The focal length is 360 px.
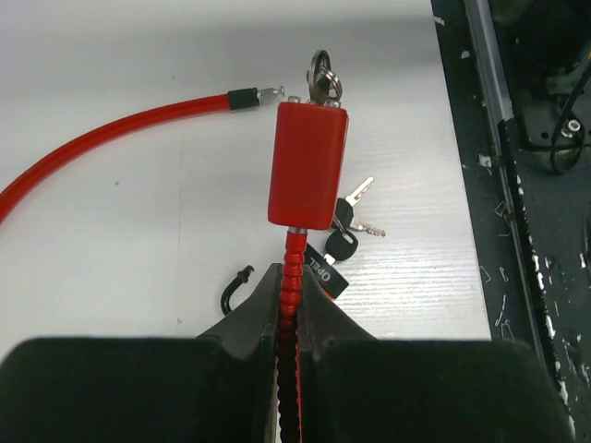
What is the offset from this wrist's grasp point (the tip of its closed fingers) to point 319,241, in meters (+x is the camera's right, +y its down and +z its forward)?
(0.022, -0.007, 0.138)

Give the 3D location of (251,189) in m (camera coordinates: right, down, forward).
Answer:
(-0.038, -0.031, 0.300)

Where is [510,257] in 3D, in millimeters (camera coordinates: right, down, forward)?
(179, 26, 300)

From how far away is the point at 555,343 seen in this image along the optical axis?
0.875ft

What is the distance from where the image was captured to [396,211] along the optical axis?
0.965ft

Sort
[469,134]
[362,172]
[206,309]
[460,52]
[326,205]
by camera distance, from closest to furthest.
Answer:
[326,205] < [206,309] < [362,172] < [469,134] < [460,52]

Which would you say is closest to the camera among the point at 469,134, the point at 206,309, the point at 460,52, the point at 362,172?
the point at 206,309

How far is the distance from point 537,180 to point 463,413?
331 mm

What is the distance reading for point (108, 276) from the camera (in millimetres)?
284

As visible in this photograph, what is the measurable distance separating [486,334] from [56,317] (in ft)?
1.088

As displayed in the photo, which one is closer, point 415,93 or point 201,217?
point 201,217

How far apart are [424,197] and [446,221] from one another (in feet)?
0.086

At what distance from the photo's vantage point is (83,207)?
0.981ft

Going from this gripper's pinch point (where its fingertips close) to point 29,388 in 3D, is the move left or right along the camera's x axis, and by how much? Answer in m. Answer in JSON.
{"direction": "left", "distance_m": 0.020}

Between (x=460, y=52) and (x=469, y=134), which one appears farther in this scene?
(x=460, y=52)

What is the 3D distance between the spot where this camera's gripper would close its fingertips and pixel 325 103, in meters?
0.077

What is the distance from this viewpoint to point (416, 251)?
0.939 feet

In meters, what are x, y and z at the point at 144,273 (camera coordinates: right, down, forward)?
(-0.122, 0.037, 0.285)

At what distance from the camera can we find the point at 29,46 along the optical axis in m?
0.338

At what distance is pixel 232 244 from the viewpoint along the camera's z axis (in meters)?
0.289

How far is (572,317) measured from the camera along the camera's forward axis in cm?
27.1

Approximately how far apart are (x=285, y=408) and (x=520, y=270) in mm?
277

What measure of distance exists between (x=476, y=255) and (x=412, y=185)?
8.0cm

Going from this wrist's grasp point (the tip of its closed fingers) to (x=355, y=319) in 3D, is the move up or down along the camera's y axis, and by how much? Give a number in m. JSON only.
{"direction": "down", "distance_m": 0.052}

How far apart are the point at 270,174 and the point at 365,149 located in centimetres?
8.4

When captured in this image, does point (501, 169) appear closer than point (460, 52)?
Yes

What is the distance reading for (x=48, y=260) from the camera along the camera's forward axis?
0.946ft
